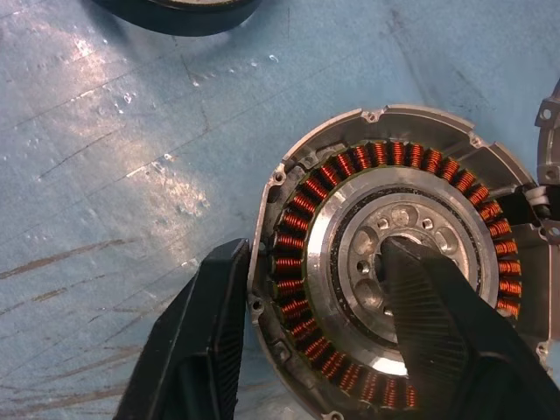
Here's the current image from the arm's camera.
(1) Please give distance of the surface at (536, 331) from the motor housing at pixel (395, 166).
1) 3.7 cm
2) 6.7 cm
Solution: 2
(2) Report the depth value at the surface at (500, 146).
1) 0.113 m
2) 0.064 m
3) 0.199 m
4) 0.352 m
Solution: 1
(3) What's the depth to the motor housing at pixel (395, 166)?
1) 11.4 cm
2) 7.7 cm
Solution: 1
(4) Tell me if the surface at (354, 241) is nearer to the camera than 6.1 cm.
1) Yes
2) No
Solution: 2
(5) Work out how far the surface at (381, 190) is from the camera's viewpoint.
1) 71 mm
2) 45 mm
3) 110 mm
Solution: 3
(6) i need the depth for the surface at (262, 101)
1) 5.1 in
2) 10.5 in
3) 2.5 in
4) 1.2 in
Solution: 1
